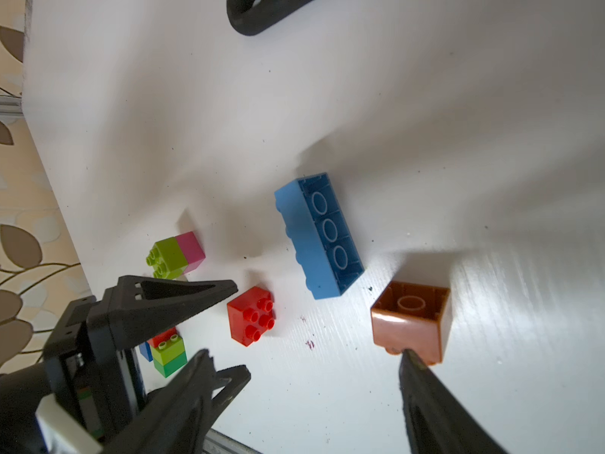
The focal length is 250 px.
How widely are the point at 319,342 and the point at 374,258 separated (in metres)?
0.082

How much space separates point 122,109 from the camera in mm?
275

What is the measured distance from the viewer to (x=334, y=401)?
198 millimetres

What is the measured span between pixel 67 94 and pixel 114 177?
0.145 meters

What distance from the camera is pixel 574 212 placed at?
0.097m

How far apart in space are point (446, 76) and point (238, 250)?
18.0 cm

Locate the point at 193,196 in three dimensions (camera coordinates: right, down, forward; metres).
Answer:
(-0.102, -0.027, 0.238)

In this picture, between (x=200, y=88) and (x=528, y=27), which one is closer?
(x=528, y=27)

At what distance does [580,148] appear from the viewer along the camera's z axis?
0.302 feet

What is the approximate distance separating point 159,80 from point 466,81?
237mm

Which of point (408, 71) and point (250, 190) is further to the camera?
point (250, 190)

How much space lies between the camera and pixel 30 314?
0.600m

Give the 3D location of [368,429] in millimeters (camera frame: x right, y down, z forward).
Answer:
(48, 136, 186)

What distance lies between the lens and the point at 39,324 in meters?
0.608

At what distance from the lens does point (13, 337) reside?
57.4cm

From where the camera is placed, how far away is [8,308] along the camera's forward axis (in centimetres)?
57.6

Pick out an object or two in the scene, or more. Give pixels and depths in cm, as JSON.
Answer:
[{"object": "overturned orange brick", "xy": [409, 318], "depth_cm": 11.4}]

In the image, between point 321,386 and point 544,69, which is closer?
point 544,69
